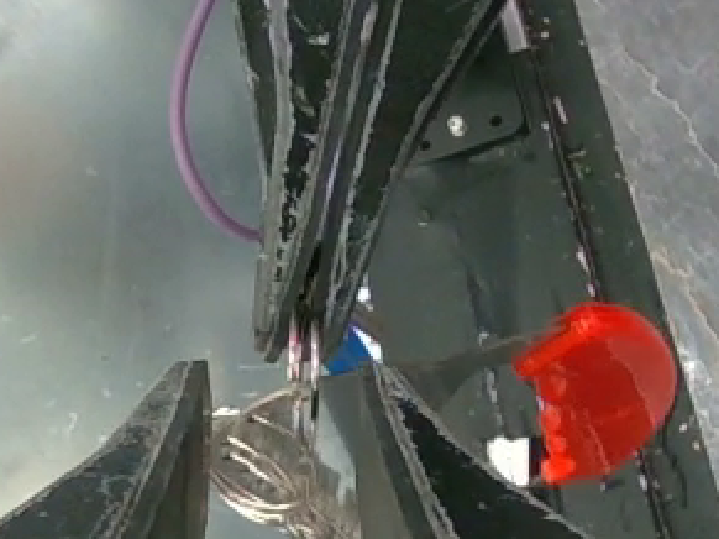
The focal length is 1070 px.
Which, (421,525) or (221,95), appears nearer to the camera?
(421,525)

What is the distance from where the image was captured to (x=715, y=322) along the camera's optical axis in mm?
508

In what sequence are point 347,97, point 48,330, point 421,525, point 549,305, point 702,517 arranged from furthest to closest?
1. point 48,330
2. point 549,305
3. point 702,517
4. point 347,97
5. point 421,525

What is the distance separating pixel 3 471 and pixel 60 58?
28.2 cm

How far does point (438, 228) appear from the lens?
0.574 metres

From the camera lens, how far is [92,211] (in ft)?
2.200

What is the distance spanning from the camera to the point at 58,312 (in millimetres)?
656

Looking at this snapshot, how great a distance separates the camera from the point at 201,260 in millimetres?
627

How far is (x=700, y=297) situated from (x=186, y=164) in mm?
311

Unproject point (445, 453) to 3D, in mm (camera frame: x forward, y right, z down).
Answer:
(108, 8, 18)

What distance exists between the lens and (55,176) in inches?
27.23

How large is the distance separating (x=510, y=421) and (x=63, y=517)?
453 millimetres

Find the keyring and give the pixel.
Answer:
(594, 386)

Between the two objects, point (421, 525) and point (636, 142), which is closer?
point (421, 525)

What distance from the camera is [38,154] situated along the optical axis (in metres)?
0.703

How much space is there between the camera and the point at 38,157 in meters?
0.703

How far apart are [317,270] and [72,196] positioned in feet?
1.811

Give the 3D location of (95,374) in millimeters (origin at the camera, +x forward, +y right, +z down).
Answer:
(631, -160, 63)
